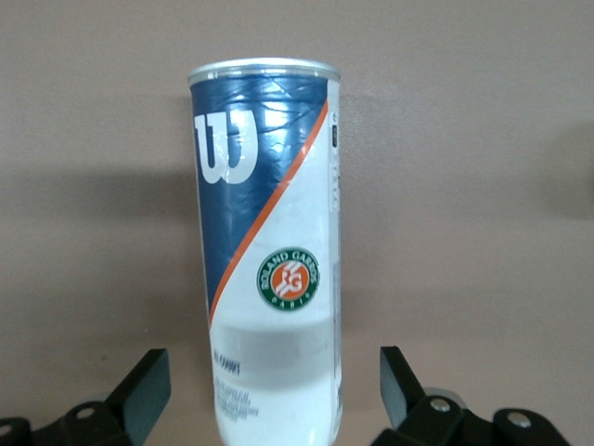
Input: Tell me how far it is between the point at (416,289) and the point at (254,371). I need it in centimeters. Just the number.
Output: 12.9
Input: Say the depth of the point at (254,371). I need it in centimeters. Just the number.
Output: 16.8
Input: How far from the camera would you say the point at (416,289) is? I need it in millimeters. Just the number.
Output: 245
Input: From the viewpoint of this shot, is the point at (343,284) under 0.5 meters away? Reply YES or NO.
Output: YES
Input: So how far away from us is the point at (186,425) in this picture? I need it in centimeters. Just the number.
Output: 25.0
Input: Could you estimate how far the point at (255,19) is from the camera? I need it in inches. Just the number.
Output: 8.2
